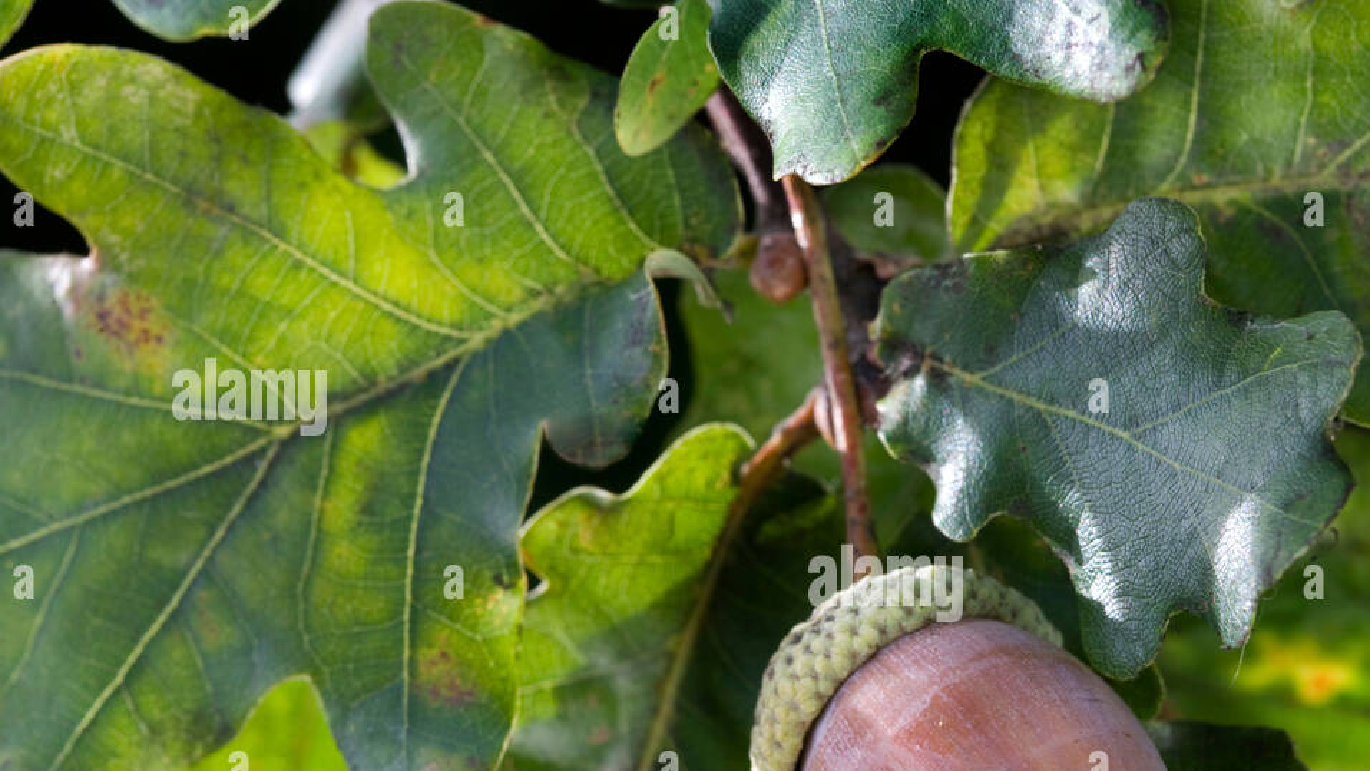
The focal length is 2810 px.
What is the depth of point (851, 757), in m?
0.138
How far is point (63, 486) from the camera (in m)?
0.147
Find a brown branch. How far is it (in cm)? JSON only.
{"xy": [834, 357], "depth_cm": 14.6}
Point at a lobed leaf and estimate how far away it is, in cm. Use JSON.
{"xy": [1121, 423], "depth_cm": 13.5}
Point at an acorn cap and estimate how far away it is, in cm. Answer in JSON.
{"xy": [843, 655], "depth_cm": 14.2}
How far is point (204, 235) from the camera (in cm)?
14.8
